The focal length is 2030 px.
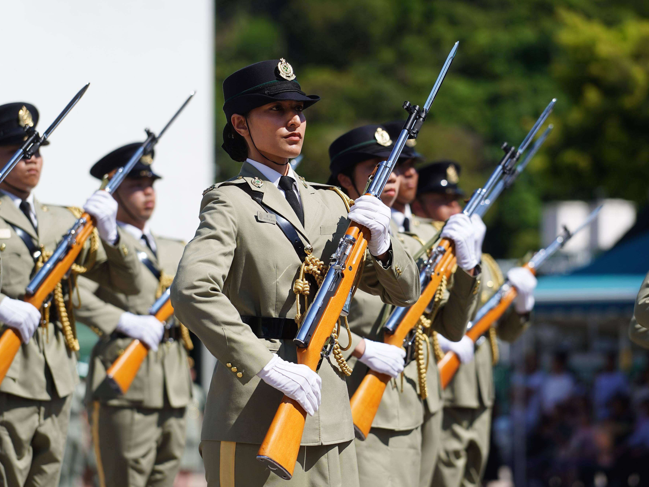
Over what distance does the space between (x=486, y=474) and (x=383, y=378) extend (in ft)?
35.0

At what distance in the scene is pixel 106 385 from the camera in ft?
37.4

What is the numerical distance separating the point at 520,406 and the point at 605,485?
2326 mm

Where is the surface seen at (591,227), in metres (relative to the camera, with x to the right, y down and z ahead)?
(6.37, -0.38, 48.39)

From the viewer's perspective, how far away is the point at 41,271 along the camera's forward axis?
9.78 m

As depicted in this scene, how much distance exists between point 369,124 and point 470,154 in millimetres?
67911

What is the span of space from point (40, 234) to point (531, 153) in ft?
8.71

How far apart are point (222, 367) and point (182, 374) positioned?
16.8 feet

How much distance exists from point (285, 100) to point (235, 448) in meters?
1.25

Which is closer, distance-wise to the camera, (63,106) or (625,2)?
(63,106)

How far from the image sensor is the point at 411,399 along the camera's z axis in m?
9.68

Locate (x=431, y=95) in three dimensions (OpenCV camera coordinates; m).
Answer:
(0.39, -0.54, 7.47)

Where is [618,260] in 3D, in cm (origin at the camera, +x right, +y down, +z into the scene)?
(336, 20, 2324)

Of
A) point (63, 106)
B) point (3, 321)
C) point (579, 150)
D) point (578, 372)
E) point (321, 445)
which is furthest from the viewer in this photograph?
point (579, 150)

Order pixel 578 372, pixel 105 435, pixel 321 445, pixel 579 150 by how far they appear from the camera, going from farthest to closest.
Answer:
pixel 579 150 > pixel 578 372 > pixel 105 435 > pixel 321 445

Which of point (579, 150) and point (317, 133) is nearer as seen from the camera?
point (579, 150)

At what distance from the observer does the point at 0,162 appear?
10.3 meters

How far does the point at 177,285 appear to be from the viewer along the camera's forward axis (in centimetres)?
642

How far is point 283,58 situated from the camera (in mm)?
7590

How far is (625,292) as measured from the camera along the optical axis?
19.8 m

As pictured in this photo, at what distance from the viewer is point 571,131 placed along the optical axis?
153ft

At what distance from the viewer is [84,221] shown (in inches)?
397

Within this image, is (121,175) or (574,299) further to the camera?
(574,299)
